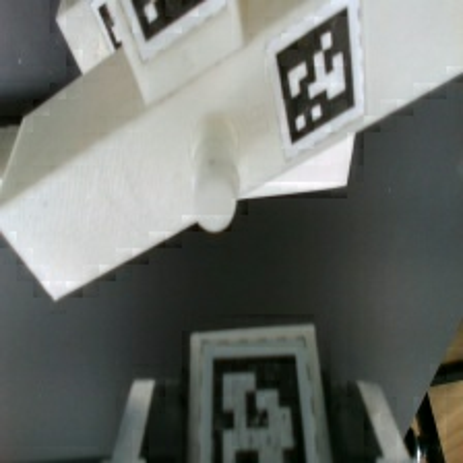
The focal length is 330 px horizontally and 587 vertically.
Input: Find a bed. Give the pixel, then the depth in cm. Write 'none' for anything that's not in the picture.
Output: none
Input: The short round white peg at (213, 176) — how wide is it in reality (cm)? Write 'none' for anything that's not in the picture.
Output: 1.1 cm
